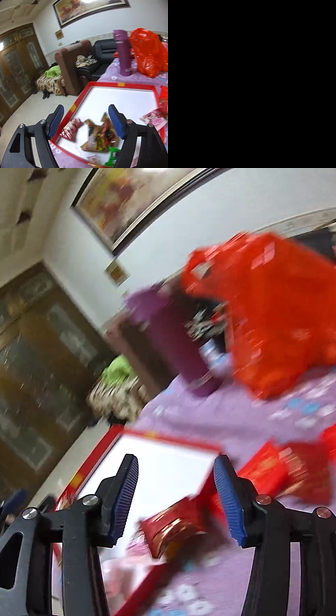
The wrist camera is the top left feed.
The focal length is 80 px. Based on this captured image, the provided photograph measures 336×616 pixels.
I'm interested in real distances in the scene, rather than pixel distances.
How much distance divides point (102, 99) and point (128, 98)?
0.092 meters

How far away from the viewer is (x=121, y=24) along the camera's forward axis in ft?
3.906

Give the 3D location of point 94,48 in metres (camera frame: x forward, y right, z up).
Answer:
(1.582, 0.222, 0.762)

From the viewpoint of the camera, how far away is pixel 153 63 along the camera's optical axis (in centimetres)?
25.1

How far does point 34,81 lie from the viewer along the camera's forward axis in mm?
2627

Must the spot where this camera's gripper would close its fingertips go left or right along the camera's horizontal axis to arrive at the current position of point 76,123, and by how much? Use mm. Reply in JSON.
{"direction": "left", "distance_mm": 24}

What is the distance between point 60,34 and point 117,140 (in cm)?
263.0

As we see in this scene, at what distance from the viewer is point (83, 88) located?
63.14 inches

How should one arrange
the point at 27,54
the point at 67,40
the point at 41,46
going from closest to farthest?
the point at 67,40, the point at 27,54, the point at 41,46

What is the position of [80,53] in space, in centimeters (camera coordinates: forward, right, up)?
(145.1, -7.0, 58.3)

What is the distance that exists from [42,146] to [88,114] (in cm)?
19.8

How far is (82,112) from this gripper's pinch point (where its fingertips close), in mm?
122

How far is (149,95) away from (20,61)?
10.456 ft

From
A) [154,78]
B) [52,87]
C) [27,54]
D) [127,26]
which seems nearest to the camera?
[154,78]

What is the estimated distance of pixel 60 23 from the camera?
177.0 centimetres

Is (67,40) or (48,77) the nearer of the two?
(48,77)

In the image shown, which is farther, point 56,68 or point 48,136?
point 56,68

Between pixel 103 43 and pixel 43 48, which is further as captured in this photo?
pixel 43 48

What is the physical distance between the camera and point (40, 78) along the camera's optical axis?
2112mm

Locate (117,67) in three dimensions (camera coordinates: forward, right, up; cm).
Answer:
(43.6, 19.5, 10.0)

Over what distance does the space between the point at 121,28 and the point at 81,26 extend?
38.74 inches

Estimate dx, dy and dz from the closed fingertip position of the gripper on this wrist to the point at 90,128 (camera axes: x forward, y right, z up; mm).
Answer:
(11, 10, -52)

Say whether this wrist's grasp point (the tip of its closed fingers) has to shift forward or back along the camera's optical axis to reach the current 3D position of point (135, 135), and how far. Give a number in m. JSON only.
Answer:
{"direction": "back", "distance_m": 0.083}

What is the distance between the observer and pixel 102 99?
26.1 cm

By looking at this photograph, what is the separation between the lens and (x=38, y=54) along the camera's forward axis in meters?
2.653

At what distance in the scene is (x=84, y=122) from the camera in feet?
0.671

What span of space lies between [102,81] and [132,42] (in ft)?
0.897
